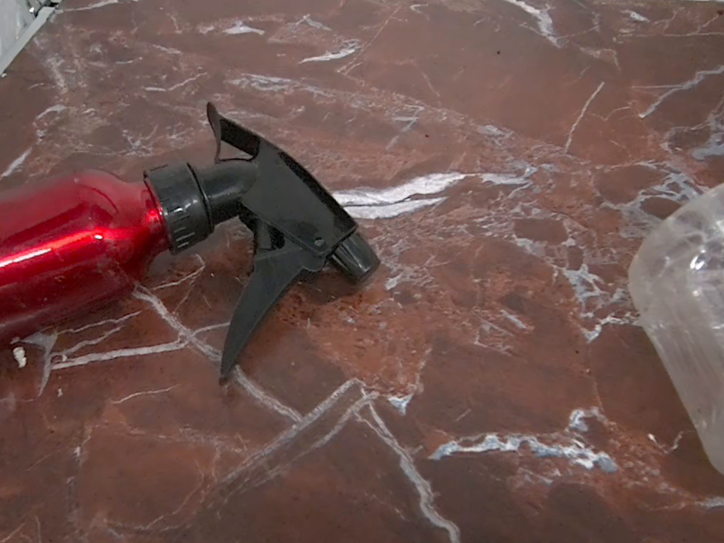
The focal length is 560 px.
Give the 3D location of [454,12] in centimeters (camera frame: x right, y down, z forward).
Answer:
(5.0, -14.2, 35.4)

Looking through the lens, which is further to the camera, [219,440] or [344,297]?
[344,297]

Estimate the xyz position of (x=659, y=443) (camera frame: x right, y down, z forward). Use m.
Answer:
(0.090, 0.051, 0.196)

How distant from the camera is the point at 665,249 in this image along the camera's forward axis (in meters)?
0.192

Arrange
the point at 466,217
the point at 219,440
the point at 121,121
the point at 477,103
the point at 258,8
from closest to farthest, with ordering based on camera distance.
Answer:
the point at 219,440 < the point at 466,217 < the point at 121,121 < the point at 477,103 < the point at 258,8

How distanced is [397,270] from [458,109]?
10.6 centimetres

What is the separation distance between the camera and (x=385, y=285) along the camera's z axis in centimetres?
22.3

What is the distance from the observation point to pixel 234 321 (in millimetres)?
189

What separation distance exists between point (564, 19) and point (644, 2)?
2.02 inches

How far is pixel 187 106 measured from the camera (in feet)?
0.928

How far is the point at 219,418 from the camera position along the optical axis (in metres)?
0.180

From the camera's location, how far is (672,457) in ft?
0.637

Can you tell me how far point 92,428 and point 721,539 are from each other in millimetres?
191

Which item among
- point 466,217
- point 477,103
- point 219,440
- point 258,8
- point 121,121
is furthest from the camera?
point 258,8

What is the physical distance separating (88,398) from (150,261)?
0.051 m

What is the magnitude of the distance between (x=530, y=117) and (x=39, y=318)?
24.0 cm

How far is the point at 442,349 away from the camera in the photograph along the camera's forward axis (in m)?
0.207

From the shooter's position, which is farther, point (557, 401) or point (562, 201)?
point (562, 201)

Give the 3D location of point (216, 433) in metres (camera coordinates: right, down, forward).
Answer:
(-0.048, 0.050, 0.176)

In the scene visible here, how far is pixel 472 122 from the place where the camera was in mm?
291

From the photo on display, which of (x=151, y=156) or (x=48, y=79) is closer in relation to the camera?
(x=151, y=156)

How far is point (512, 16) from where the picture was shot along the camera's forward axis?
35.4 cm

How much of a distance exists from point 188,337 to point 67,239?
5.4 centimetres
